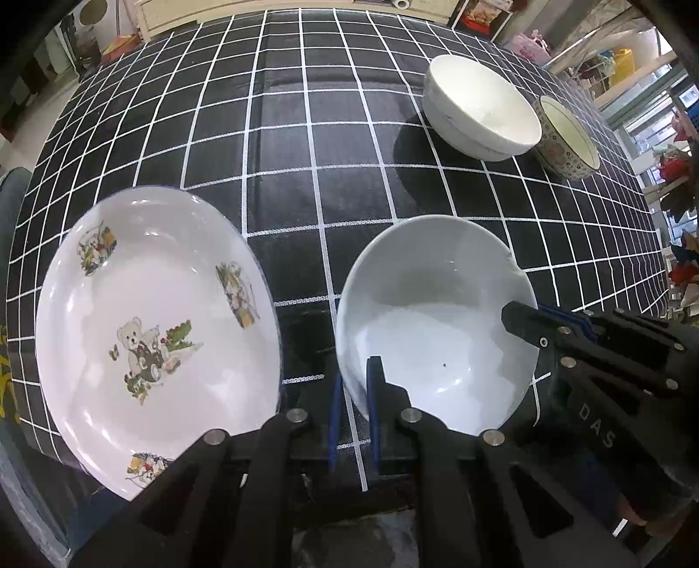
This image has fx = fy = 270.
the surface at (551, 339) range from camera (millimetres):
110
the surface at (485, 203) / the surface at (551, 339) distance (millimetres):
137
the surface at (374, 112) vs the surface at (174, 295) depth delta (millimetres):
58
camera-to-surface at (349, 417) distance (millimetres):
156
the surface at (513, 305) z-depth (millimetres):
144
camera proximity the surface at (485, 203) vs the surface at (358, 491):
surface at (358, 491)
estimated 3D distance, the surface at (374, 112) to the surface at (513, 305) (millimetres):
194
